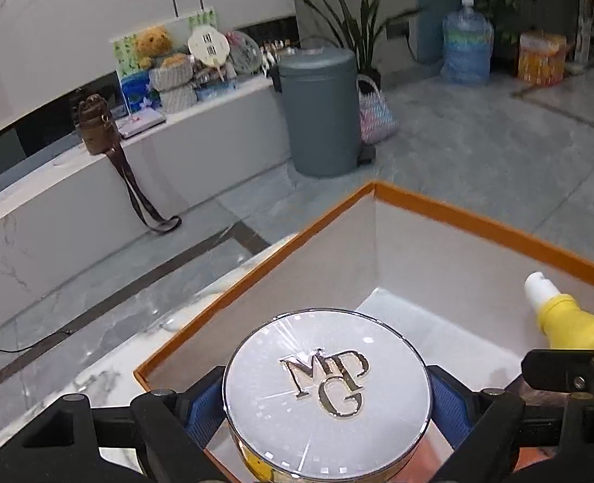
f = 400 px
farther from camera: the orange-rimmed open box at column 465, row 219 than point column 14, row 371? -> no
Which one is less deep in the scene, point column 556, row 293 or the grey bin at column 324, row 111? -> Point column 556, row 293 is closer to the camera.
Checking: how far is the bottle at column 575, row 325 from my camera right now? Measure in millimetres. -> Roughly 148 mm from the viewpoint.
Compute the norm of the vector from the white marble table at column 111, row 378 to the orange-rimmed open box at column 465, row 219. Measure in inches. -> I'd say 12.7 in.
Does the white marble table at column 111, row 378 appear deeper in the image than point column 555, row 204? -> no
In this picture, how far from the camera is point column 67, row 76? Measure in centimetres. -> Close to 110.1 cm.
